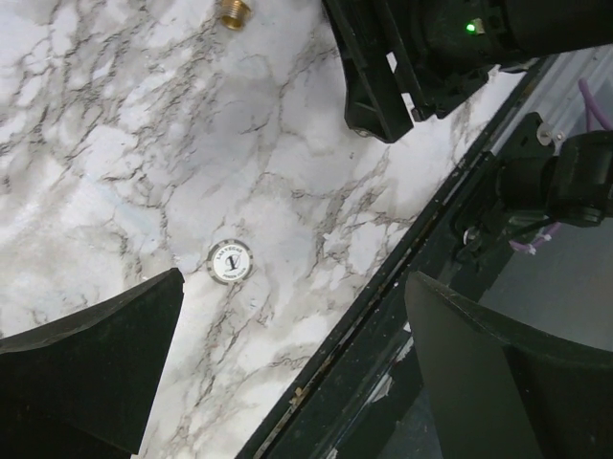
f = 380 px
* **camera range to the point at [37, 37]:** 251 millimeters
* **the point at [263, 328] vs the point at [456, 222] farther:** the point at [456, 222]
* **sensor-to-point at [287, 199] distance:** 344 millimeters
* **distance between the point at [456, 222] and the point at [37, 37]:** 416 millimeters
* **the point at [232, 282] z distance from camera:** 329 millimeters
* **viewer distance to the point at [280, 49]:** 326 millimeters
